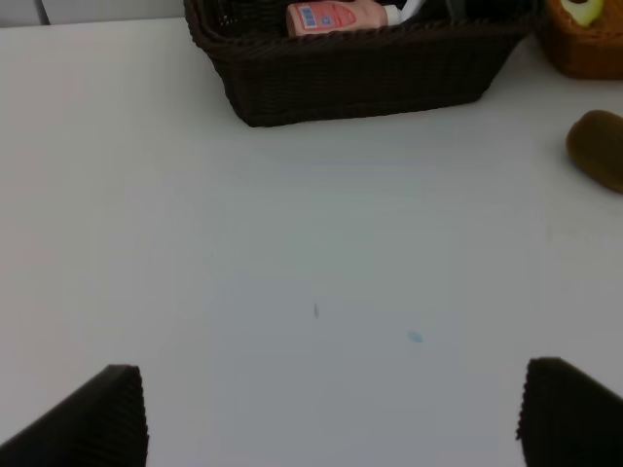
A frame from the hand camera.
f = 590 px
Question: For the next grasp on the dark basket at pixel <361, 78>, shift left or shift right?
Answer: right

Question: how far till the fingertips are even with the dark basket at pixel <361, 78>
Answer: 419mm

